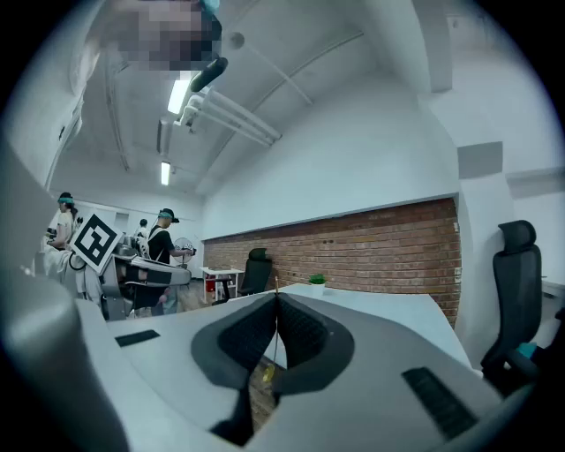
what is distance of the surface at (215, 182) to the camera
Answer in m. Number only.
3.707

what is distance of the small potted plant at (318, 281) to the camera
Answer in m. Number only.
0.960

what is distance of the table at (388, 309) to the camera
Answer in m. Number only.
0.551

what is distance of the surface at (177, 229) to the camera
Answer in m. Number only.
3.773

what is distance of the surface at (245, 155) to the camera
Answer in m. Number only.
2.591

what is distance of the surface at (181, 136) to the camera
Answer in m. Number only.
2.004

